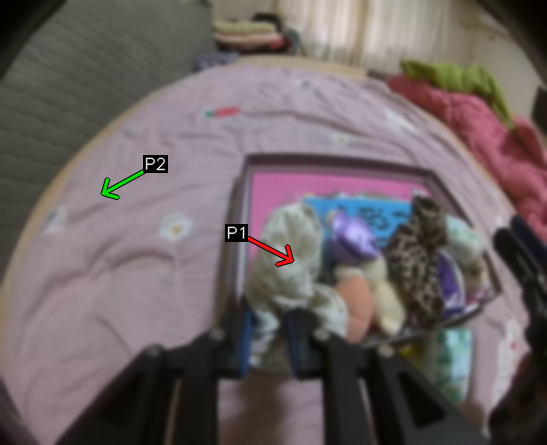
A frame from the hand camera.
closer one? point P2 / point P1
The closer one is point P1.
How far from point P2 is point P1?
28.7 centimeters
